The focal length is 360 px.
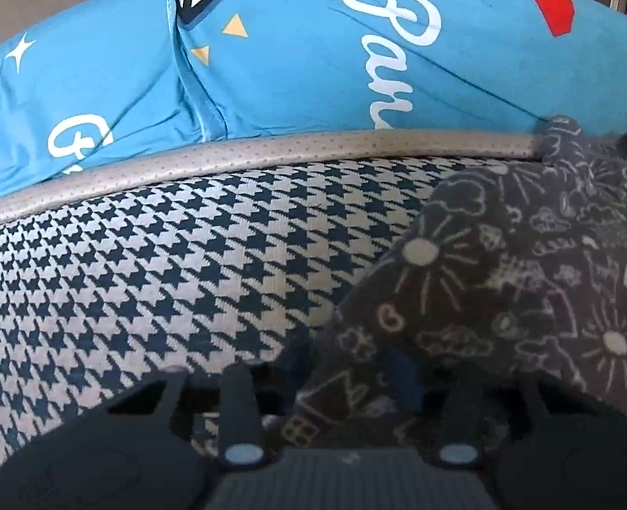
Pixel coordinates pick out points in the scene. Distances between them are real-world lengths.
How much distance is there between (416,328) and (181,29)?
27.4cm

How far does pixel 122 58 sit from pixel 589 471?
1.181 ft

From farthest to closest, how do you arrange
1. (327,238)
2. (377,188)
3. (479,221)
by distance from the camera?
(377,188) > (327,238) > (479,221)

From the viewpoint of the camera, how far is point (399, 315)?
0.150 m

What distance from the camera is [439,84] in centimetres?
27.2

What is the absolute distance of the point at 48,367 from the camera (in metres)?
0.163

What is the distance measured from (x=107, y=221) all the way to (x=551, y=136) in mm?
347

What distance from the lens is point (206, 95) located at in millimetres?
267

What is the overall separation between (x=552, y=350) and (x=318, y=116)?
0.238 metres

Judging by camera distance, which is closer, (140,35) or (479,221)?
(479,221)

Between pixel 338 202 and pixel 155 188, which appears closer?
pixel 338 202

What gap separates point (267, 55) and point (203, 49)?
0.173ft

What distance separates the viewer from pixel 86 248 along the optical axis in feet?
0.735

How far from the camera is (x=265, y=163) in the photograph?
0.269 m

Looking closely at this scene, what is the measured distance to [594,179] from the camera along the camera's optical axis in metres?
0.207

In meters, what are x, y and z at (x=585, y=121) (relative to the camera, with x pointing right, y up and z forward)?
(0.278, 0.143, 0.281)

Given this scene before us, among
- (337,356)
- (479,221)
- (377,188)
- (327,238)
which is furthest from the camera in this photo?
(377,188)

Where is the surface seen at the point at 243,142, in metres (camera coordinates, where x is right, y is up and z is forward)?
(-0.056, 0.088, 0.273)

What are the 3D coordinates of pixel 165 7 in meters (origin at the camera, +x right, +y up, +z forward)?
(-0.127, 0.200, 0.229)

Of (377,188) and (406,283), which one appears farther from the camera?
(377,188)

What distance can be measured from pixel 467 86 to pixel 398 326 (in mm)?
238

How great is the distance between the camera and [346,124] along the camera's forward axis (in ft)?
0.937

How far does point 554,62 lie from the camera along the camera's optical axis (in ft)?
0.836
